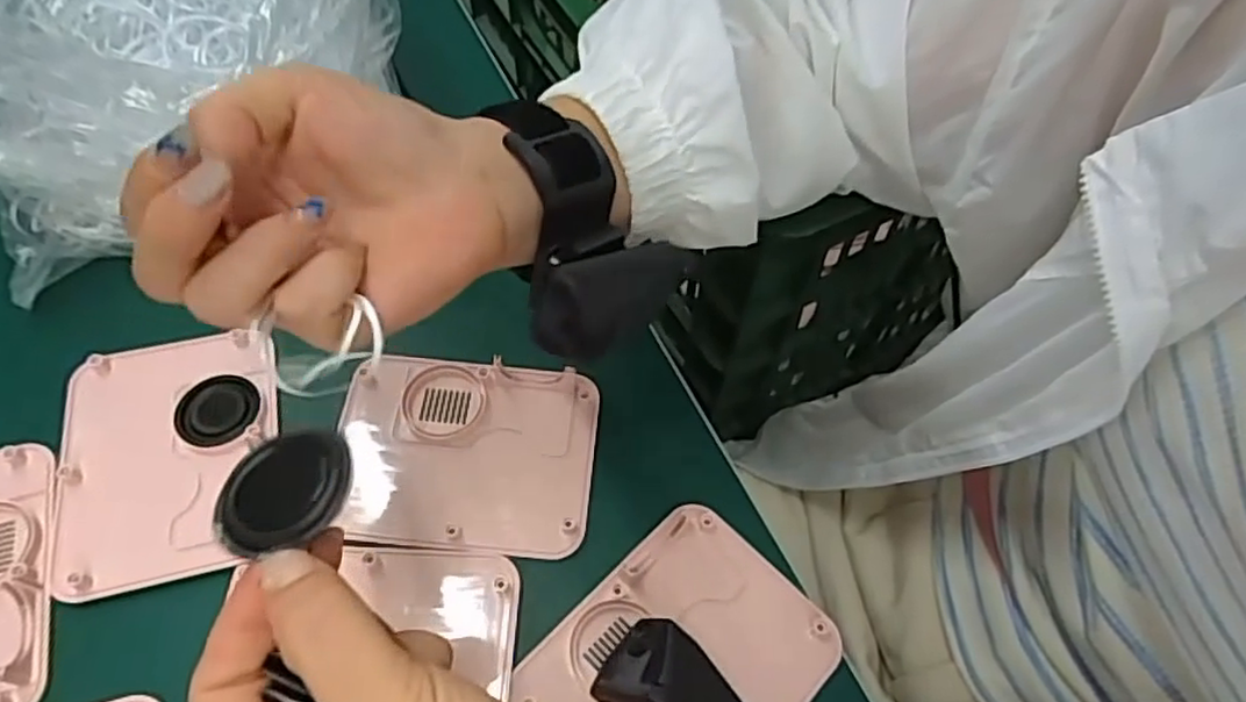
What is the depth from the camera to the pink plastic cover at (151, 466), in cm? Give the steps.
Opposite edges: (165, 343), (164, 583)
Real span parallel to the image plane ≈ 11.3 cm
Span in pixels = √((165 - 164)² + (583 - 343)²) = 240 px
Focal length ≈ 770 px
Depth = focal length · real span / span in pixels = 770 · 11.3 / 240 = 36.3 cm
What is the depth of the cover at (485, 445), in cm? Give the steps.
Opposite edges: (340, 420), (598, 420)
Real span parallel to the image plane ≈ 12.6 cm
Span in pixels = 598 - 340 = 258 px
Depth = focal length · real span / span in pixels = 770 · 12.6 / 258 = 37.6 cm
